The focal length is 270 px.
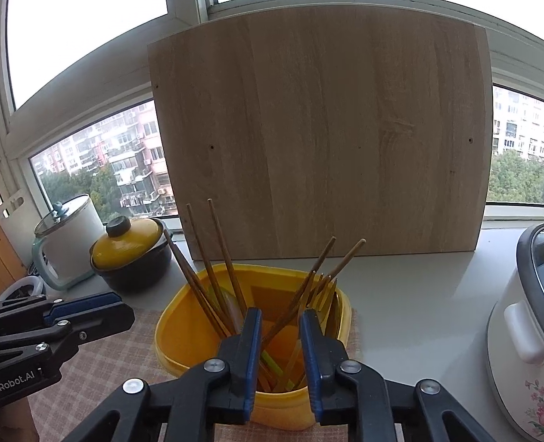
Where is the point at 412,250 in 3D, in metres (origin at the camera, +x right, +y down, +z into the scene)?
(0.249, 0.049, 0.419)

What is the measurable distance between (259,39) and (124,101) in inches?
11.78

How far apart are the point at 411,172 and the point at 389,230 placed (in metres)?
0.105

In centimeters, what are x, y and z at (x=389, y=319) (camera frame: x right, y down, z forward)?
(16.1, 13.2, 31.9)

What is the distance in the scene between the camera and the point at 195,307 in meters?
0.231

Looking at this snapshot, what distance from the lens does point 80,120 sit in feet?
1.490

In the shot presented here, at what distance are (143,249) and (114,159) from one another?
298 mm

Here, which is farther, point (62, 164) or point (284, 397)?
point (62, 164)

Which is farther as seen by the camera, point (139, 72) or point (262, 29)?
point (139, 72)

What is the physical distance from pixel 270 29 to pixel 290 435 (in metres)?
0.505

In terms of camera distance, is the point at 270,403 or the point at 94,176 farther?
the point at 94,176

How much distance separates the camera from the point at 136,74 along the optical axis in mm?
379

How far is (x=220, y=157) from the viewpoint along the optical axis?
0.401 metres

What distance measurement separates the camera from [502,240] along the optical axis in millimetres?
404

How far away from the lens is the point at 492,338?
20.6 cm

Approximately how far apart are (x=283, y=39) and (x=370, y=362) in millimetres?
440

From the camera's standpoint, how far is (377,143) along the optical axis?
0.355 metres

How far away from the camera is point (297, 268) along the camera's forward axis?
0.437 meters

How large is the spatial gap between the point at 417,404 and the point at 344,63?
382 mm

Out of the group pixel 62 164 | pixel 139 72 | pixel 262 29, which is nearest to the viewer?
pixel 262 29

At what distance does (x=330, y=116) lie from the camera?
1.151 ft

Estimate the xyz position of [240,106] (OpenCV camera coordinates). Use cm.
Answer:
(-4.6, -17.0, 36.3)

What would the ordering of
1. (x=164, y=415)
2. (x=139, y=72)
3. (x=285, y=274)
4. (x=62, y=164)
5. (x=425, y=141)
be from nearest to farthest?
1. (x=164, y=415)
2. (x=285, y=274)
3. (x=425, y=141)
4. (x=139, y=72)
5. (x=62, y=164)
